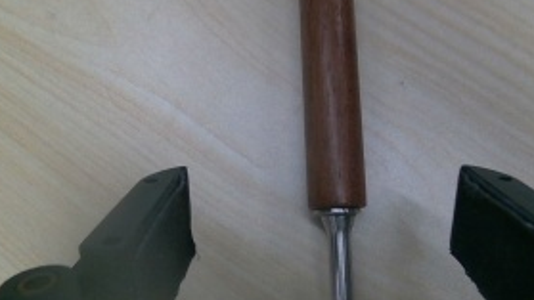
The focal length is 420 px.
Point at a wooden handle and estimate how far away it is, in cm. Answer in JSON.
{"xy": [337, 190], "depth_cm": 11.6}
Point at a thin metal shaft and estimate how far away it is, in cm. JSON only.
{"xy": [337, 218], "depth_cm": 12.0}
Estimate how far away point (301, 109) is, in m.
0.138
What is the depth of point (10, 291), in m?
0.061
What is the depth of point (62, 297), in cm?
6.0
